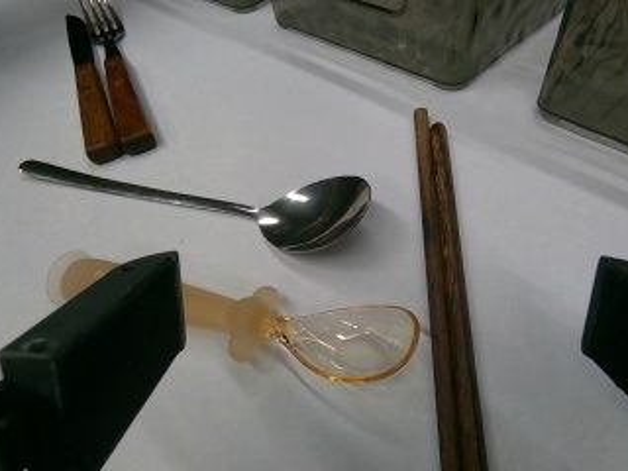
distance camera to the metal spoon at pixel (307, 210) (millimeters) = 158
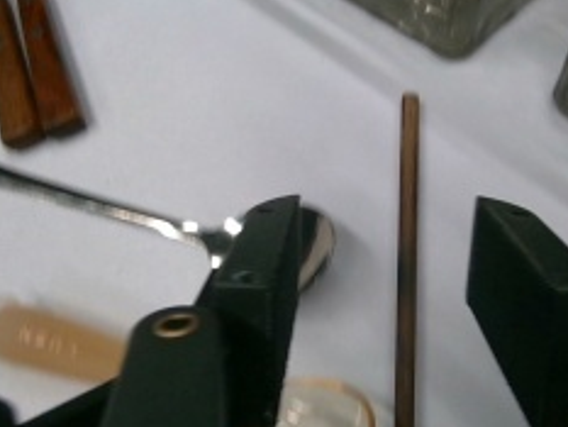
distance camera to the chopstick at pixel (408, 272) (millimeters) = 170
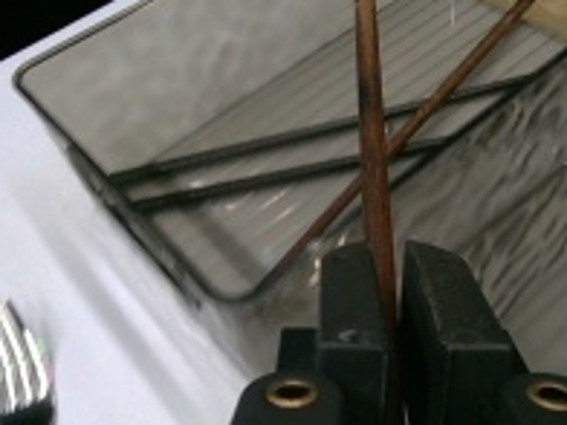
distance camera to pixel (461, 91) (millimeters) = 312
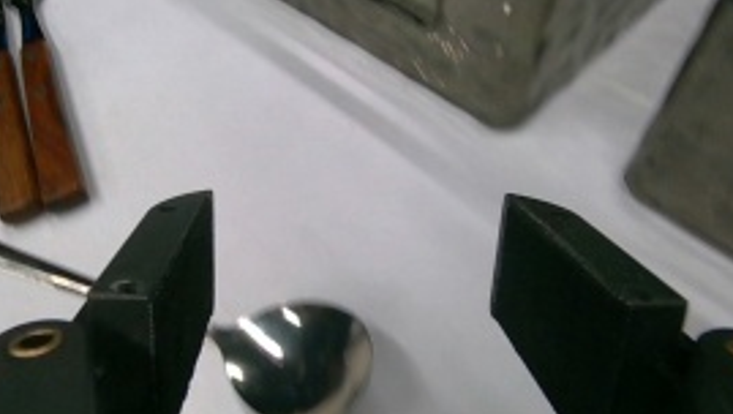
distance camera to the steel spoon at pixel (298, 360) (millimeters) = 160
